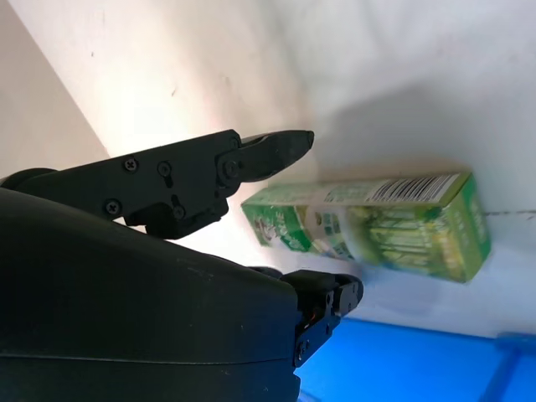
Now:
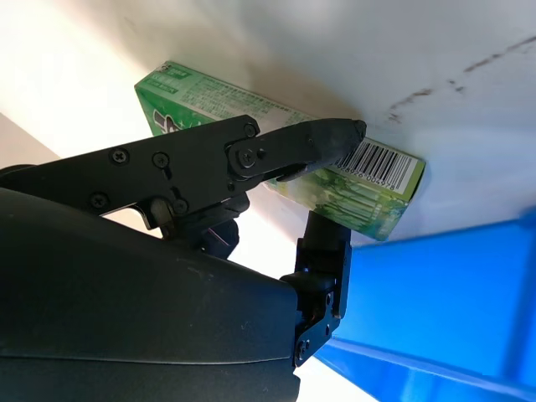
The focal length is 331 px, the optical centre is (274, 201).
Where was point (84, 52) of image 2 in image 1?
[172, 78]
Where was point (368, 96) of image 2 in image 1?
hidden
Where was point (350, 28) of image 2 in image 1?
[400, 149]
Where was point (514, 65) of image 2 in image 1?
[515, 221]
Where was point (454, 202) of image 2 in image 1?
[443, 307]
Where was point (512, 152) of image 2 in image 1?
[500, 284]
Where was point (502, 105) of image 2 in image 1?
[501, 246]
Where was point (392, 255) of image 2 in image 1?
[376, 335]
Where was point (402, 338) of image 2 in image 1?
out of view
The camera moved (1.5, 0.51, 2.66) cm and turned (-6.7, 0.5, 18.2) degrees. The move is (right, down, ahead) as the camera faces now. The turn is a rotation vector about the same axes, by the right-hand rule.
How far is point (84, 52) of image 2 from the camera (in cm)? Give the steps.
Same point in image 1: (172, 78)
Lens distortion: small
With the camera's turn undone = (172, 78) rotated by (6.7, -0.5, -18.2) degrees = (123, 73)
Shift in x = 123 − 84 = 39 px
Pixels from centre = 123 − 274 = -151 px
Depth = (focal length × move right − pixels from centre × move ahead) / shift = (331 × 1.5 − (-151) × 2.66) / 39 = (496.5 − (-401.66)) / 39 = 898.16 / 39 = 23.0 cm
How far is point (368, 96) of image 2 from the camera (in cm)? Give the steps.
Same point in image 1: hidden, so can't triangulate
Estimated depth ≈ 13.3 cm
